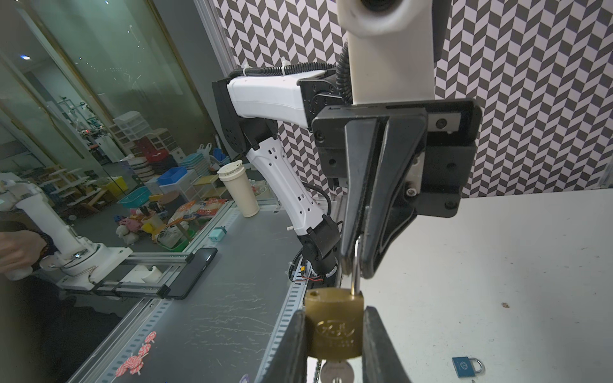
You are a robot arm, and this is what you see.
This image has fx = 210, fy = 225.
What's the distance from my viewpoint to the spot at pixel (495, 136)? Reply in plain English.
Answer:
It's roughly 60.6 cm from the lens.
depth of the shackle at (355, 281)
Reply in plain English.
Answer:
That's 9.4 cm.
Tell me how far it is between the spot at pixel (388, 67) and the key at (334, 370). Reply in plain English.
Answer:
Around 13.6 cm, point to point.
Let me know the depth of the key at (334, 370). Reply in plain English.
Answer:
I'd estimate 6.1 cm.
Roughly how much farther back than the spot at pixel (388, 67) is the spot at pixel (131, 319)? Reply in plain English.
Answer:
Around 44.6 cm, I think.
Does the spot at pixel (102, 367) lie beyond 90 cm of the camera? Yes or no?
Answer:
no
